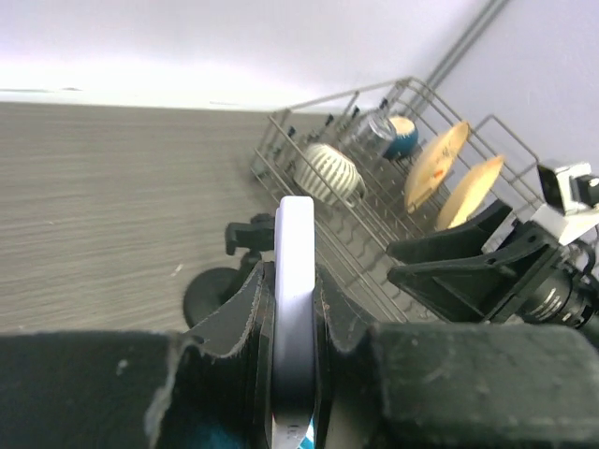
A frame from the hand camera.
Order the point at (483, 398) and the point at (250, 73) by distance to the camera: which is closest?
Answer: the point at (483, 398)
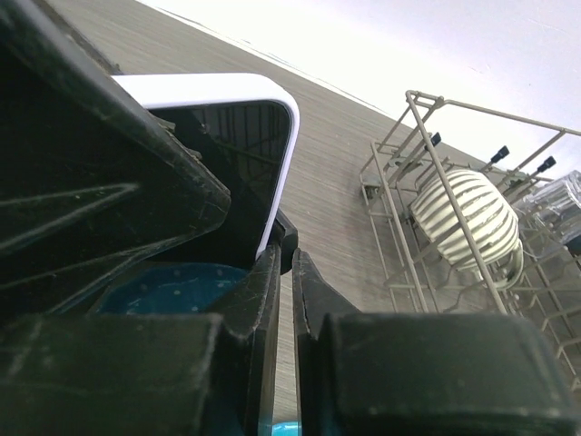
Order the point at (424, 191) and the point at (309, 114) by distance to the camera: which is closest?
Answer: the point at (424, 191)
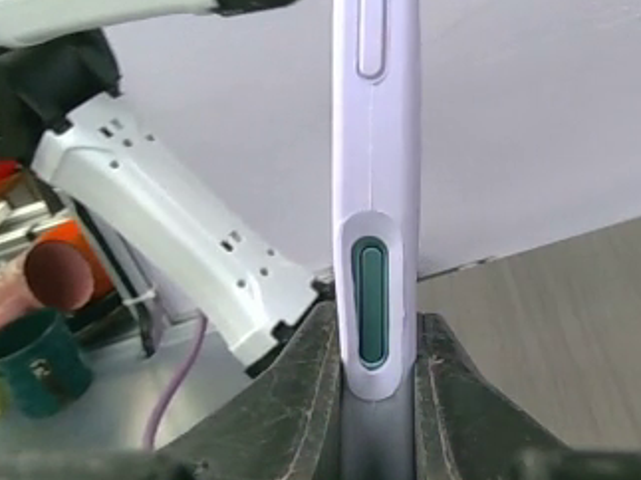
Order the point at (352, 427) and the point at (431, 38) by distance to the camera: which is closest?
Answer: the point at (352, 427)
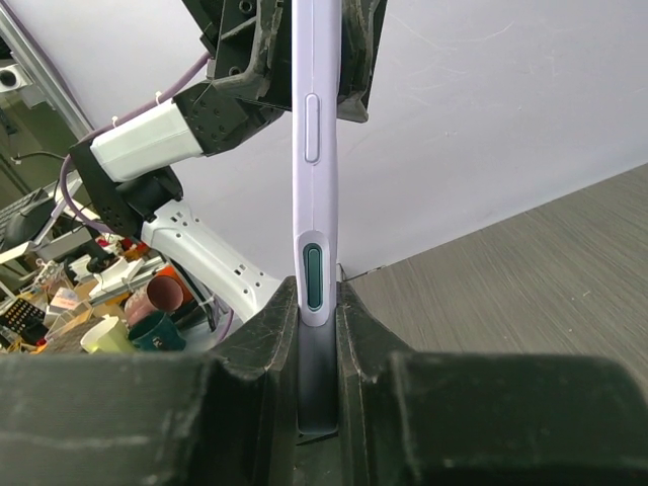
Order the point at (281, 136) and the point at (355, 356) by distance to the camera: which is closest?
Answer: the point at (355, 356)
